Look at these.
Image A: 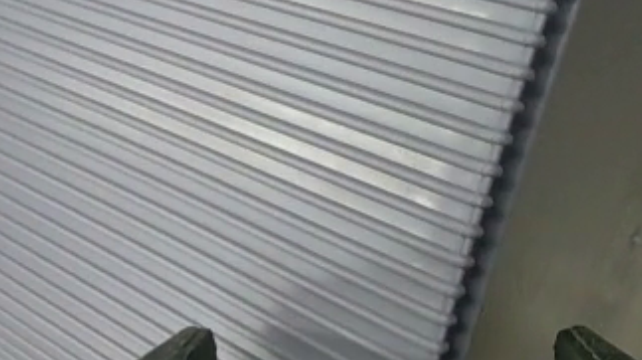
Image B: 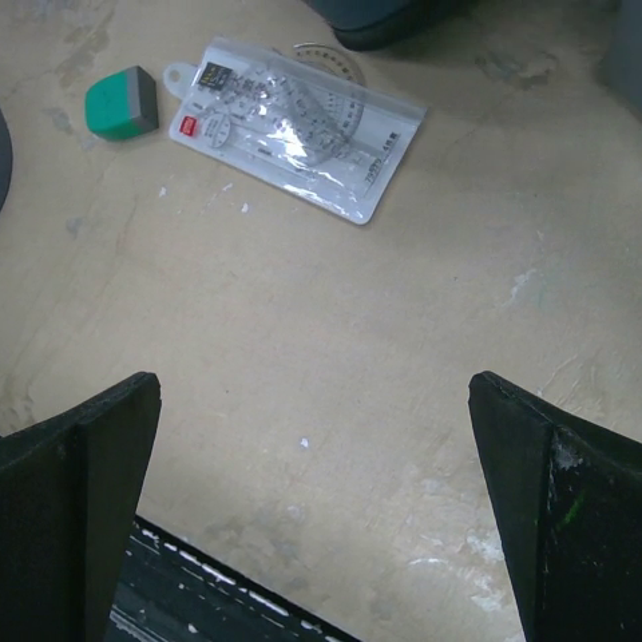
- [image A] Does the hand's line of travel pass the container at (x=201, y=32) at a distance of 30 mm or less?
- no
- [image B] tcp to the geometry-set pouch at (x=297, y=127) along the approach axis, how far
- 248 mm
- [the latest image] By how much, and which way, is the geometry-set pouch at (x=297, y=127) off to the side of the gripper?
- 12 mm to the left
